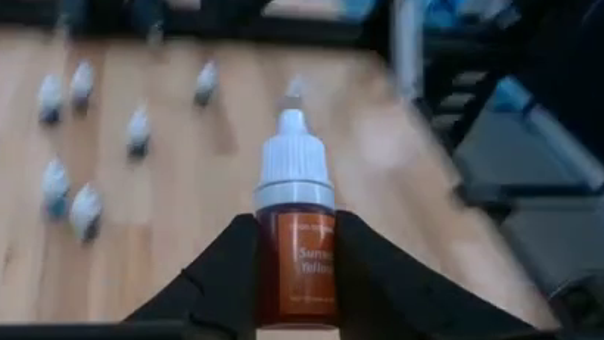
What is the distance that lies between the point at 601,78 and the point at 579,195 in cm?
53.7

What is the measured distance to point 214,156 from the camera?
456 millimetres

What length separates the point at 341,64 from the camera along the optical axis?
2.157ft

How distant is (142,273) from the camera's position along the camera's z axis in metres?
0.345

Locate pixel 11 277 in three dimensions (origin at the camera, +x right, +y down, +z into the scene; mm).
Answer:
(-202, 75, 314)

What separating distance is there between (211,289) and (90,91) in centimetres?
43.3

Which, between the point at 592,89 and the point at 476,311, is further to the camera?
the point at 592,89

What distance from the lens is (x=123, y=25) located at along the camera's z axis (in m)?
0.564

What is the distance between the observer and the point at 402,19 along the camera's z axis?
25.08 inches

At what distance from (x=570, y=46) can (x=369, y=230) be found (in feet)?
8.738

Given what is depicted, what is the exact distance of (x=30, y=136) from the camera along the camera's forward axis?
0.413 meters

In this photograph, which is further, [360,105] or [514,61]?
[514,61]

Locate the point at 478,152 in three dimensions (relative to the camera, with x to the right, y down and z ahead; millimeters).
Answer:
(777, -81, 2206)

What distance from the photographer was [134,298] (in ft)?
1.083

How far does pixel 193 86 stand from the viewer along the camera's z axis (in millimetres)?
534

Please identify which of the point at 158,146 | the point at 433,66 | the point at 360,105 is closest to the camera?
the point at 158,146

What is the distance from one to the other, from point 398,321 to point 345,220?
0.035 meters

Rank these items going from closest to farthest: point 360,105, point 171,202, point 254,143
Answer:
1. point 171,202
2. point 254,143
3. point 360,105

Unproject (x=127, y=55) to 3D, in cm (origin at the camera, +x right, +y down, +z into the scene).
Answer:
(-20.8, -13.7, 54.6)

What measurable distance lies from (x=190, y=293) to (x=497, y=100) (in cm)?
277.8

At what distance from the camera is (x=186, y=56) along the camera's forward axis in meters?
0.574

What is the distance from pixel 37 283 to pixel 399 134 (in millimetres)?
404

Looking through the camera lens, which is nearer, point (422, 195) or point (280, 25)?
point (422, 195)
